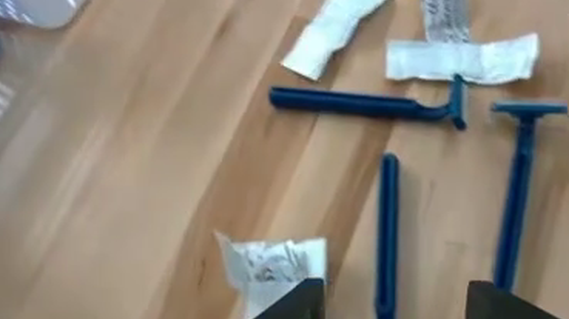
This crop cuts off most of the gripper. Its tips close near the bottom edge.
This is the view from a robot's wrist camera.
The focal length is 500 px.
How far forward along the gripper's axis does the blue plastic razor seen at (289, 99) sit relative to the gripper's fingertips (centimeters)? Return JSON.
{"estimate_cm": 20.0}
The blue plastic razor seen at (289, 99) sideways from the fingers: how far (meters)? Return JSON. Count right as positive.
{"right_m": -0.045}
